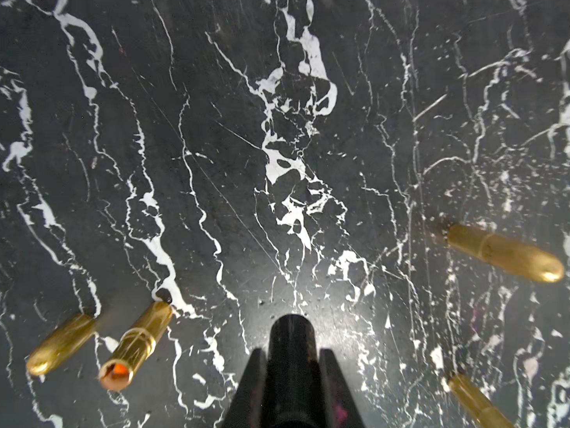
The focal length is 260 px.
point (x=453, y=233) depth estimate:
19.0 centimetres
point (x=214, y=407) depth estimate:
20.9 centimetres
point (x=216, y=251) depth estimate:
18.8 centimetres
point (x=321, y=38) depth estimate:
16.9 centimetres
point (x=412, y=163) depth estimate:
18.6 centimetres
